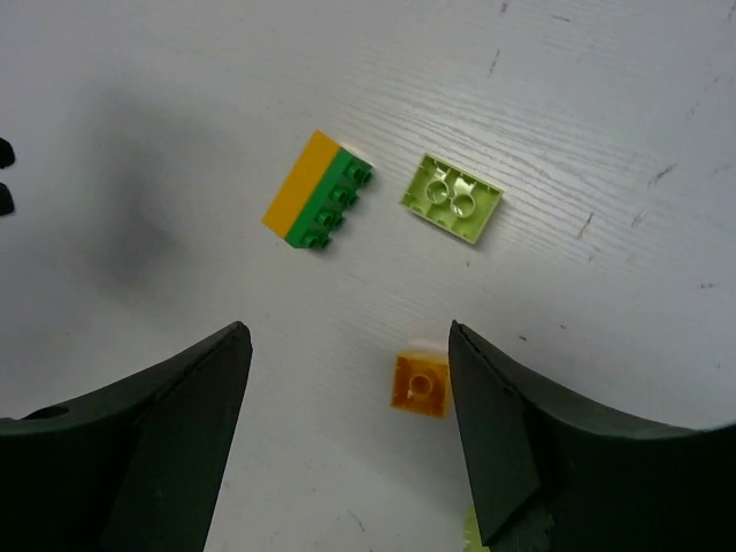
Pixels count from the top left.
1. The pale yellow-green brick @ (452,199) remains still. In the picture, must the small orange brick @ (421,383) travel down or up to get to it?
Up
2. To line the gripper up with the small orange brick @ (421,383) along the image's horizontal axis, should it move left or right?
Right
3. State which side of the image the pale yellow-green brick @ (452,199) should be moved toward to align with the gripper.
Left
